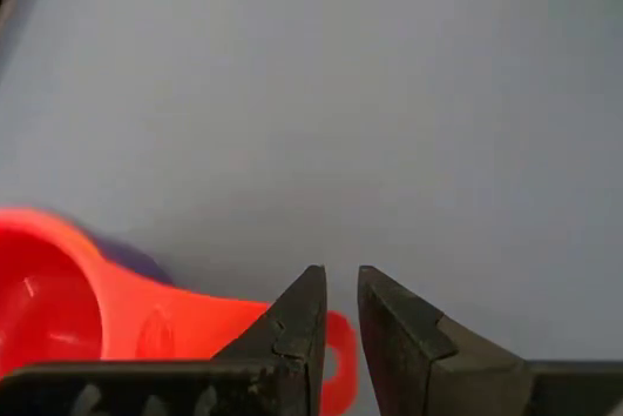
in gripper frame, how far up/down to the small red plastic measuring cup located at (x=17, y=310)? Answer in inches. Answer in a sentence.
The up/down offset of the small red plastic measuring cup located at (x=17, y=310) from the tool axis, in the gripper's frame, is 1.1 in down.
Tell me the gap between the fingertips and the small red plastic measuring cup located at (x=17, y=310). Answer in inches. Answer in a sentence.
Measured at the fingertips, my distance to the small red plastic measuring cup located at (x=17, y=310) is 5.0 in.
